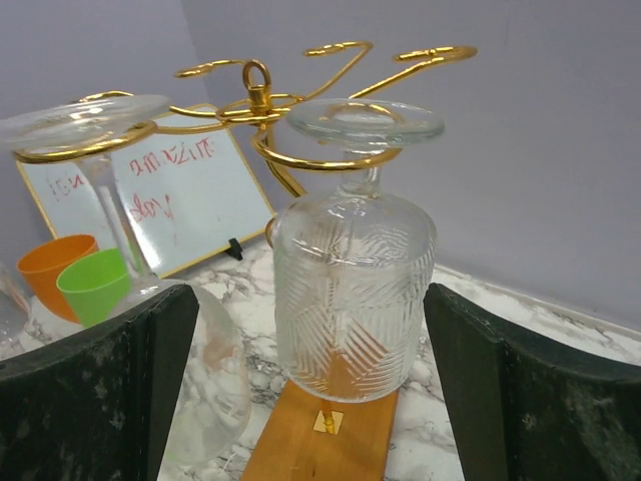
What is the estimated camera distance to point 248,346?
0.52m

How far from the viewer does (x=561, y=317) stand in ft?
1.64

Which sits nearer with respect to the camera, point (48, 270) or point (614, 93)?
point (614, 93)

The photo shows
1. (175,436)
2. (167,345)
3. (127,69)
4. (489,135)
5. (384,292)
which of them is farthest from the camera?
(127,69)

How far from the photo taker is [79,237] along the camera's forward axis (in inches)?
19.06

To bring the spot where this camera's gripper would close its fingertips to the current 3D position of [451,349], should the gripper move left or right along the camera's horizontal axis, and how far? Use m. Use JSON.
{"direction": "right", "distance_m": 0.044}

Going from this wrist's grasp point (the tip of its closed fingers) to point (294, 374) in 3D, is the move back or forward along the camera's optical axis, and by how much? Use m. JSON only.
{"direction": "forward", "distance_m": 0.027}

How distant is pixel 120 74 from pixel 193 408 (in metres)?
0.76

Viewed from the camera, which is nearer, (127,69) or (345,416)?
(345,416)

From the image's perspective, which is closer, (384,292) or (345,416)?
(384,292)

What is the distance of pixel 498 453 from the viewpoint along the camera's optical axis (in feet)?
0.28

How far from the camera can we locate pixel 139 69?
0.77m

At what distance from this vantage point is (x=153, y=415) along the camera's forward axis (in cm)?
11.1

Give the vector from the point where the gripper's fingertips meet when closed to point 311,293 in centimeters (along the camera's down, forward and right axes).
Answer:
(0.0, 0.5, 0.1)

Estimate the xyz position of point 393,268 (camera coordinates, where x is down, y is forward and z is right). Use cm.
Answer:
(0.9, 14.2, 2.5)

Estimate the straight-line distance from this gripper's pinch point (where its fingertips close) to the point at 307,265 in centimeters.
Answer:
1.1

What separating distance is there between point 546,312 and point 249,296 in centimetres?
42.2

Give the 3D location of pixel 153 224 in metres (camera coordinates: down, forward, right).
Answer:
(-0.031, 0.666, -0.289)

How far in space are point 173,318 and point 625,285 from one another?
20.84 inches

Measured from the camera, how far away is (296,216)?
158 millimetres

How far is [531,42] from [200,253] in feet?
1.85

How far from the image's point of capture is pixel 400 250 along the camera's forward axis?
143mm

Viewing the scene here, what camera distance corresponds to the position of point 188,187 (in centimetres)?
71.0

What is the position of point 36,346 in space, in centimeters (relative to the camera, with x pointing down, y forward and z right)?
(14.9, 56.0, -41.5)

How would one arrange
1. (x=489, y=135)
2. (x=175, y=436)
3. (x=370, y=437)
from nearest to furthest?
1. (x=175, y=436)
2. (x=370, y=437)
3. (x=489, y=135)

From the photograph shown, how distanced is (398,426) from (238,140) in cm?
65.7

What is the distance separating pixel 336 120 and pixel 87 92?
757 millimetres
